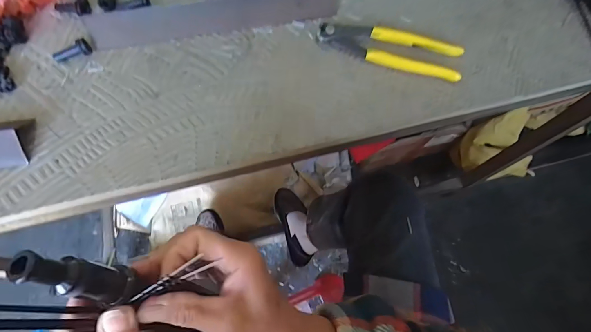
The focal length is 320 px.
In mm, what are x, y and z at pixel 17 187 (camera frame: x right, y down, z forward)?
(-264, 20, 296)

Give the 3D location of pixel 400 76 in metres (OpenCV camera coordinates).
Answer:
(0.119, -0.102, 0.374)

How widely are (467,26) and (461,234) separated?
2.840 feet

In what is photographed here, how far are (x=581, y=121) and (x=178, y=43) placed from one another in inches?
31.93

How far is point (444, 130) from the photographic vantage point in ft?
3.514

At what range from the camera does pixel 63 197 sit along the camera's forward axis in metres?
0.295

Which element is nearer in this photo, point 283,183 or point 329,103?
point 329,103

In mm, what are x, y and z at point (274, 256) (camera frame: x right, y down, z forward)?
(-72, 297, 1050)

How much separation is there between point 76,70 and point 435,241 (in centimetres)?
112.2

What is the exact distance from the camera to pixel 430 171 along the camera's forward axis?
118.6cm

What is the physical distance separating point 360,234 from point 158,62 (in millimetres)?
376

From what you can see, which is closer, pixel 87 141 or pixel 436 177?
pixel 87 141

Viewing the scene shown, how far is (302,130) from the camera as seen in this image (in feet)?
1.112

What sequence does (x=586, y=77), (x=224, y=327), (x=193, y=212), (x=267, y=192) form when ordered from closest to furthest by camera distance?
(x=224, y=327) → (x=586, y=77) → (x=193, y=212) → (x=267, y=192)

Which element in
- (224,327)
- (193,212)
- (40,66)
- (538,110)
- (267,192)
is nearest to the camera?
(224,327)

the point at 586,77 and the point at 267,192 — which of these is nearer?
the point at 586,77

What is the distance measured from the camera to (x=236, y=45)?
1.227 ft

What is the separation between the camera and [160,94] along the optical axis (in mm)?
343

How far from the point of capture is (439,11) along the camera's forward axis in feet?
1.373

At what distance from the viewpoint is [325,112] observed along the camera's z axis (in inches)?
13.76

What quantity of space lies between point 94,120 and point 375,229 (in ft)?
1.325

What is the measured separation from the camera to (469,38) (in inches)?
15.88

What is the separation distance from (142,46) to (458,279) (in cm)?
111.0
